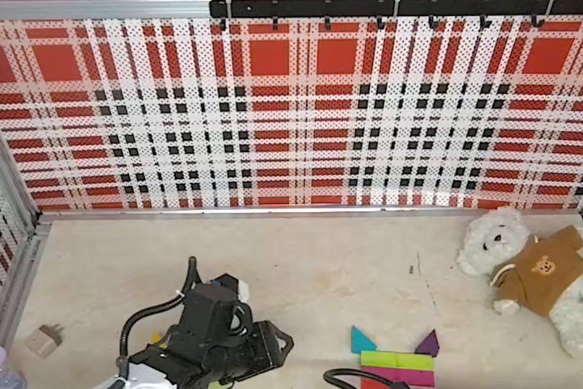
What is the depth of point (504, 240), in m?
1.056
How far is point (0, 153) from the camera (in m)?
1.123
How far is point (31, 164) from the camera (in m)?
1.178
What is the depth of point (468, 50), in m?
1.005
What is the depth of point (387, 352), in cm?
102.2
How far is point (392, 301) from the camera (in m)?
1.088
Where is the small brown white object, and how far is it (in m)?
(44, 340), 1.013 m
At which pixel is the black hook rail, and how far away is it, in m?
(221, 10), 0.899 m
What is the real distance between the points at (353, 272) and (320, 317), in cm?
12.4
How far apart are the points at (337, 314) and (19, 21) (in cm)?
71.6
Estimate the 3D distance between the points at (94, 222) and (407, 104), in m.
0.680
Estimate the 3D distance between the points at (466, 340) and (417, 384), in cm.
13.4
